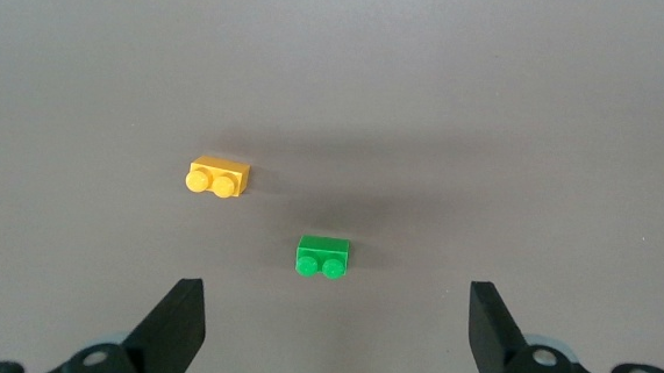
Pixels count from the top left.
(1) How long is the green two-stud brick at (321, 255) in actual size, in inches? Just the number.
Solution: 2.5
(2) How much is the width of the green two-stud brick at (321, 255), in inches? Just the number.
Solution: 1.8
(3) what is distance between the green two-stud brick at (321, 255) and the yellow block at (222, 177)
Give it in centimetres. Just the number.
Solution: 15.1
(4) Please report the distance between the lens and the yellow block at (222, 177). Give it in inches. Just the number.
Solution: 20.5
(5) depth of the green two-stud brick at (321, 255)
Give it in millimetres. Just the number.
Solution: 549
